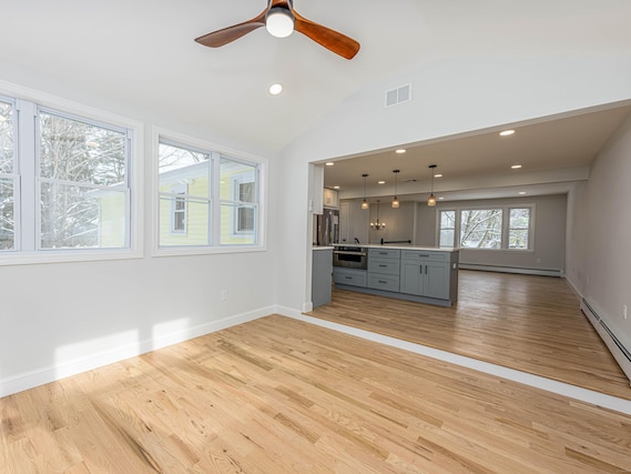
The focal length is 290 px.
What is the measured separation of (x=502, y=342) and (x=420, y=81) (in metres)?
2.92

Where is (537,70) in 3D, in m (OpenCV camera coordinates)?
(1.78, -1.34, 2.41)

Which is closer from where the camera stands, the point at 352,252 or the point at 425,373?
the point at 425,373

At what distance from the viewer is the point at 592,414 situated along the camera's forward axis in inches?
83.9

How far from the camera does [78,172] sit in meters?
2.43

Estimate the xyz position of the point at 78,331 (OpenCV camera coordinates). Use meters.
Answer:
(-2.06, 0.82, 2.36)

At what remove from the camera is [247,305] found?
3.94 meters

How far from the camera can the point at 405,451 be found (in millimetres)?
1683

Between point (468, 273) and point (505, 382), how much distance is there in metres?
7.08

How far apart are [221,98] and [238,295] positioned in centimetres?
241

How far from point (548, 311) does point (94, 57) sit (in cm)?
647

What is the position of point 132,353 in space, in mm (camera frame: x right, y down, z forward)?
(-1809, 1147, 2718)

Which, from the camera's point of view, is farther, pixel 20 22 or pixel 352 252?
pixel 352 252

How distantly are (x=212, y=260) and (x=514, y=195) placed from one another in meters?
8.53

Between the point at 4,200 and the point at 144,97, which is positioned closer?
the point at 4,200

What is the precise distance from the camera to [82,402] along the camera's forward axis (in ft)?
6.51

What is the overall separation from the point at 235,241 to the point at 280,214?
798mm

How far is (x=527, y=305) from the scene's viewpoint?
5026mm

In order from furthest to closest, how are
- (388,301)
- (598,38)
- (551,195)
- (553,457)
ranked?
(551,195), (388,301), (598,38), (553,457)

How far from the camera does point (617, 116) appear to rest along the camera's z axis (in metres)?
3.32

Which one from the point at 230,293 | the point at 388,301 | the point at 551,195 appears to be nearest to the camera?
the point at 230,293

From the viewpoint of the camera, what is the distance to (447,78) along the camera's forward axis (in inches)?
111

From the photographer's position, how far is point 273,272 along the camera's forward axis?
4345 mm
